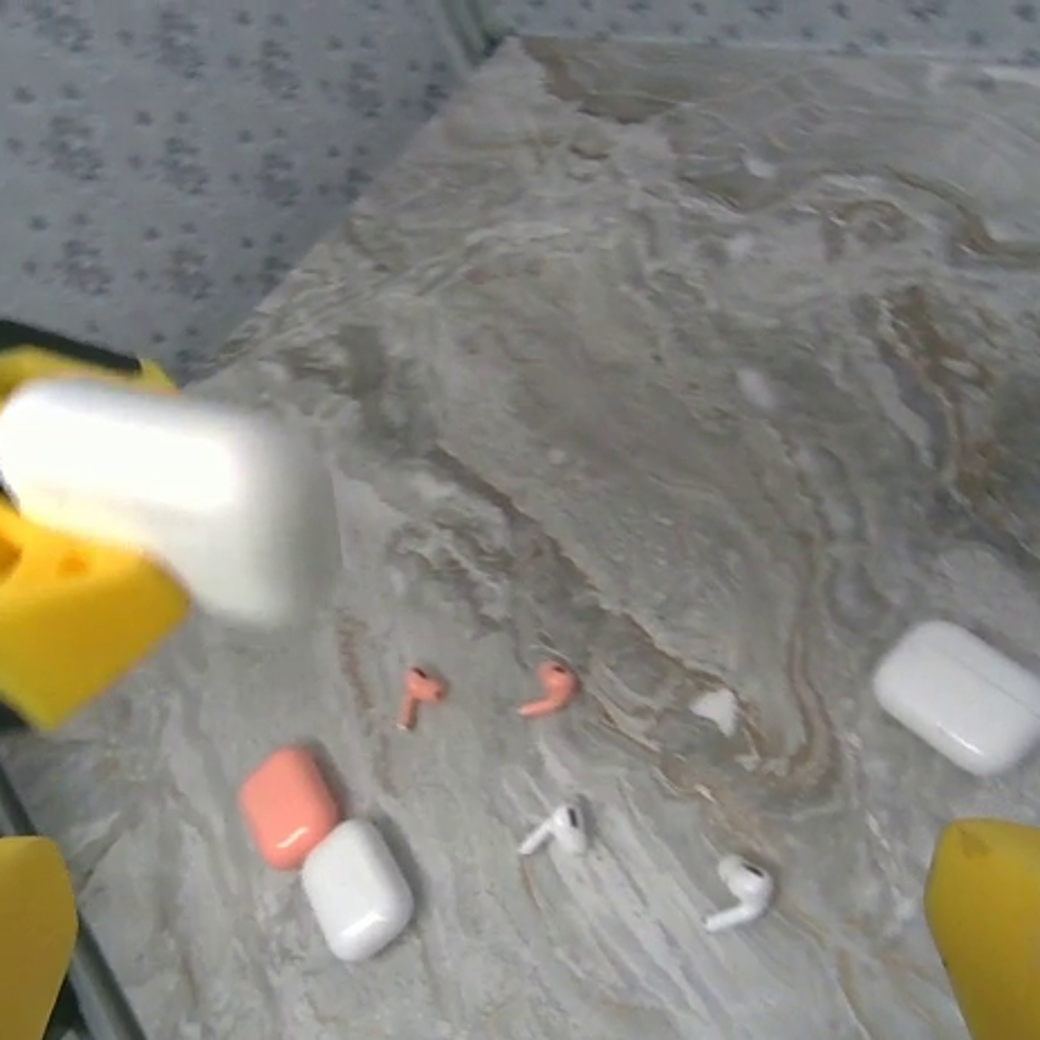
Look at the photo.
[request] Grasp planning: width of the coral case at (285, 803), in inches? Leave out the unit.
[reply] 1.8
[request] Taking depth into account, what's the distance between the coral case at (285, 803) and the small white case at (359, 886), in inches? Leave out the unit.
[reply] 2.5
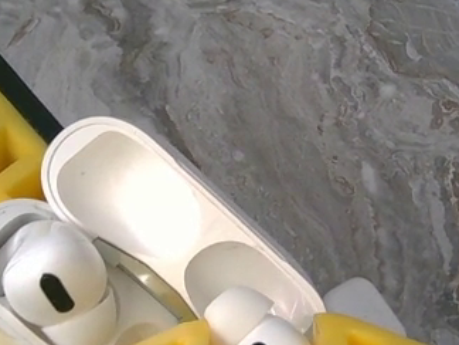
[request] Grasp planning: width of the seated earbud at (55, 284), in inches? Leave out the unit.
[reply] 0.6
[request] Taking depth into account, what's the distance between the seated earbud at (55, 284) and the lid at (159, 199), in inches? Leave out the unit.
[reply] 0.9
